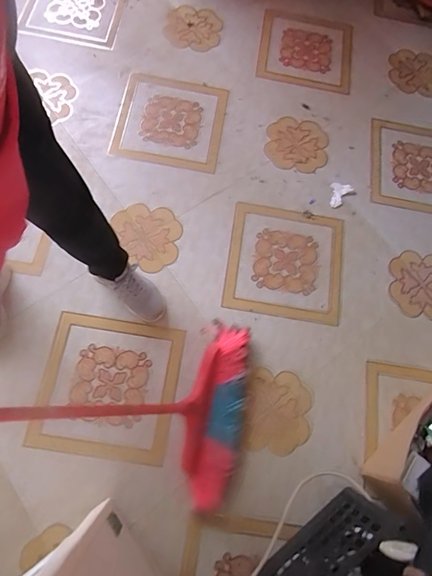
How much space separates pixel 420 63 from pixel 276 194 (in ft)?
2.226

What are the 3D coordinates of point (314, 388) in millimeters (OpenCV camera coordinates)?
(273, 279, 957)

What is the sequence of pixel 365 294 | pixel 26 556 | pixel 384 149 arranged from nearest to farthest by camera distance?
1. pixel 26 556
2. pixel 365 294
3. pixel 384 149

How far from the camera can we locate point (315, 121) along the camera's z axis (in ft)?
3.691

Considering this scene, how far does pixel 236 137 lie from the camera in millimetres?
1136

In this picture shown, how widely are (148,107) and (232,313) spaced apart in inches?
29.04

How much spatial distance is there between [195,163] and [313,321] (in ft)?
2.003

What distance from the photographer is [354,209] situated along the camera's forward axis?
106.9 centimetres

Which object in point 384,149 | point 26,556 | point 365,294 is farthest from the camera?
point 384,149

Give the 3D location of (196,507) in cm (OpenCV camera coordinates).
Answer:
(-4.6, 52.1, 82.2)

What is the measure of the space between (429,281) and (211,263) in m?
0.643

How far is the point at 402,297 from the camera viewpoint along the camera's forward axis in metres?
1.008

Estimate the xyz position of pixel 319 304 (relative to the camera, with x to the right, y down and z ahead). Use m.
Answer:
(0.295, 0.048, 0.983)

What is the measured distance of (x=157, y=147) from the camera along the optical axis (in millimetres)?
1119

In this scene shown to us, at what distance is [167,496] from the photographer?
827mm

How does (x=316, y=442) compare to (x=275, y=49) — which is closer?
(x=316, y=442)

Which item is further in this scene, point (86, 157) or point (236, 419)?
point (86, 157)

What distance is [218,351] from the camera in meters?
0.871

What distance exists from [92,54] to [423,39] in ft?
3.520

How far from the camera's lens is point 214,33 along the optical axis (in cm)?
118.0

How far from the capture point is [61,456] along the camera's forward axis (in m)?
0.846

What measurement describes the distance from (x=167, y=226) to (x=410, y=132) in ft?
2.775

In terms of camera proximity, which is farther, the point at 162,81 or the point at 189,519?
the point at 162,81
